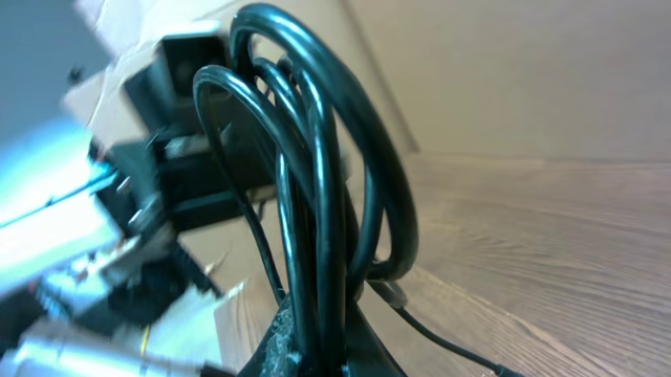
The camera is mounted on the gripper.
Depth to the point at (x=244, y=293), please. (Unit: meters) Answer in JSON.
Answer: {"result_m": 0.938}
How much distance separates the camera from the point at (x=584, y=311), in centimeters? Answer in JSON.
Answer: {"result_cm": 42.2}
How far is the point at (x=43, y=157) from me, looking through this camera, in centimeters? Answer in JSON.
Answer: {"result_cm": 304.9}
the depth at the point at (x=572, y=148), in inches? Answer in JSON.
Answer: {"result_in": 26.5}
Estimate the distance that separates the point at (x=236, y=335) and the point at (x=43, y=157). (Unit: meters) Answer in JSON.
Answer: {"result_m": 3.344}
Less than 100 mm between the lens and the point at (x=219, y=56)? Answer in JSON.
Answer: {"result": false}
